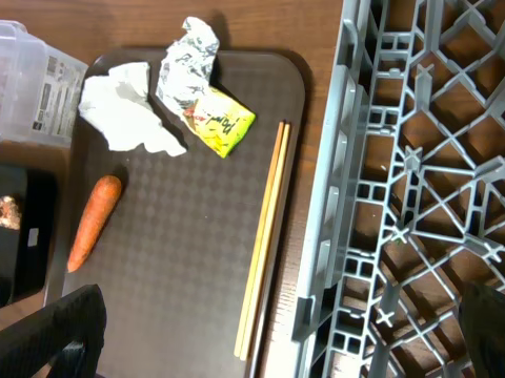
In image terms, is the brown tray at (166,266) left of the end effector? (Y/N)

Y

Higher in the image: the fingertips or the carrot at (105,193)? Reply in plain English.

The carrot at (105,193) is higher in the image.

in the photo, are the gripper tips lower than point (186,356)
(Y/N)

N.

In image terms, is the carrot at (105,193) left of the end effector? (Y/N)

Y

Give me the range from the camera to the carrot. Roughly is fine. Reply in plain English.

Around 15 inches.

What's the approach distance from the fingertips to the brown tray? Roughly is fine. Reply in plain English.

Around 9 inches to go.

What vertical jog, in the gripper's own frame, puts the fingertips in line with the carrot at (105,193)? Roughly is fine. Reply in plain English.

Move the gripper 4 inches down.

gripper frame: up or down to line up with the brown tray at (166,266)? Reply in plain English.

You'd move down.

